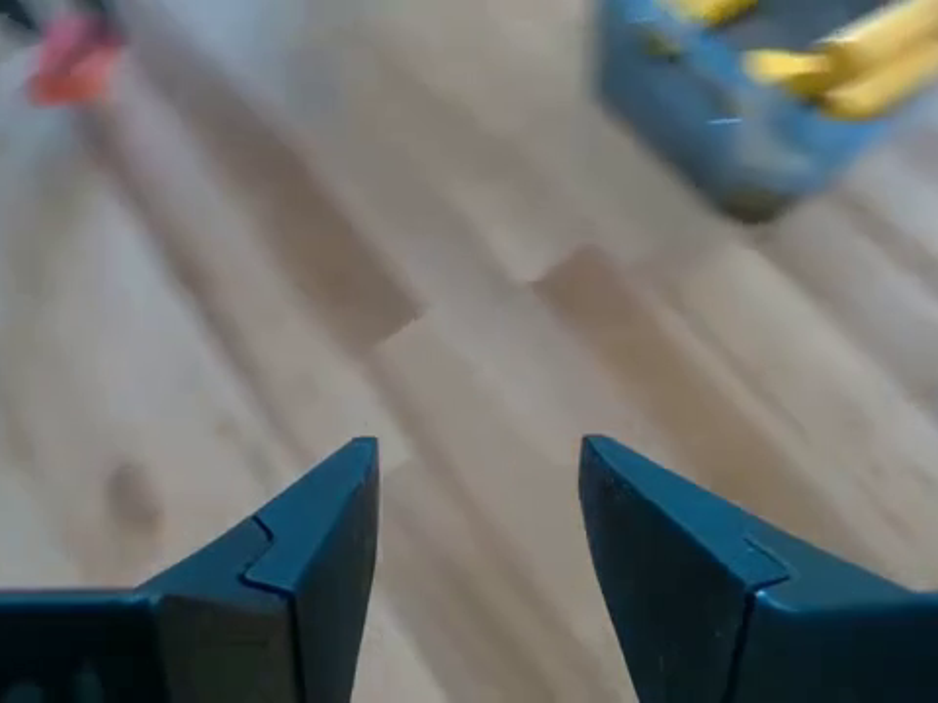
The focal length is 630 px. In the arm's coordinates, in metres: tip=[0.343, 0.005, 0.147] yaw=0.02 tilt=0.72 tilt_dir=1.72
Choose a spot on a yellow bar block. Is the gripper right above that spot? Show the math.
Yellow bar block: at (880, 41)
Where the gripper would land: (495, 532)
Offset right in the picture ≈ 0.181 m
Offset up in the picture ≈ 0.210 m
Picture right, in the arm's axes = (cos(yaw), sin(yaw)) = (cos(0.02), sin(0.02)) = (1.000, 0.020)
Picture up, in the arm's axes = (-sin(yaw), cos(yaw)) = (-0.020, 1.000)
Move = offset right · picture right + offset up · picture up = 0.181 · (1.000, 0.020) + 0.210 · (-0.020, 1.000) = (0.177, 0.214) m
Goal = tip + move = (0.343, 0.005) + (0.177, 0.214) = (0.520, 0.219) m
Distance to move = √(0.177² + 0.214²) = 0.278 m
Lined up (within 0.02 m)? 0.278 ≥ 0.02, so no
